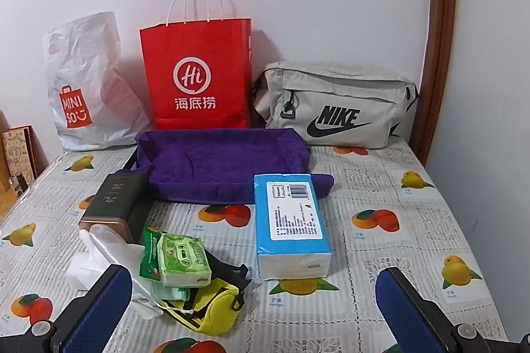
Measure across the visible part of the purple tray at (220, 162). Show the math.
Real span ~ 34.8 cm
Edges: (135, 166), (309, 166)
Span in the image = 309 - 135 = 174 px
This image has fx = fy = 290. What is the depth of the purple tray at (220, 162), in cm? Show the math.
Distance from the camera = focal length * real span / span in the image = 290 * 34.8 / 174 = 58.0 cm
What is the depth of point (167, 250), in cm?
32.2
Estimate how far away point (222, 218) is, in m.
0.452
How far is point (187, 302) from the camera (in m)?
0.305
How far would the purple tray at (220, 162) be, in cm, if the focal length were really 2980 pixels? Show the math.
Distance from the camera = focal length * real span / span in the image = 2980 * 34.8 / 174 = 596.0 cm
